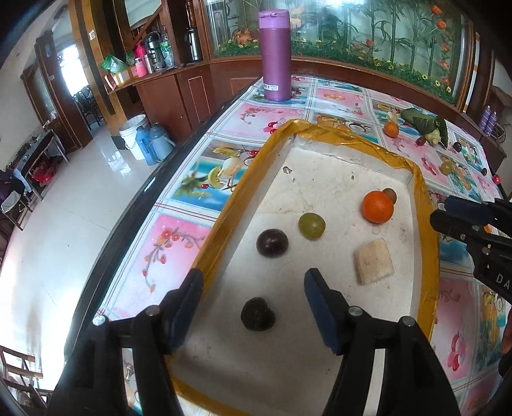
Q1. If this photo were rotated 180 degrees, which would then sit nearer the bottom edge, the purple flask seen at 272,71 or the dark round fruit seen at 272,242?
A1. the purple flask

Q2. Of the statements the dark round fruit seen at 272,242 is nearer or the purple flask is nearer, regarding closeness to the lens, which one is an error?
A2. the purple flask is nearer

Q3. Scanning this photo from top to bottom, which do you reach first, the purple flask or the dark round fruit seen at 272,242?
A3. the purple flask

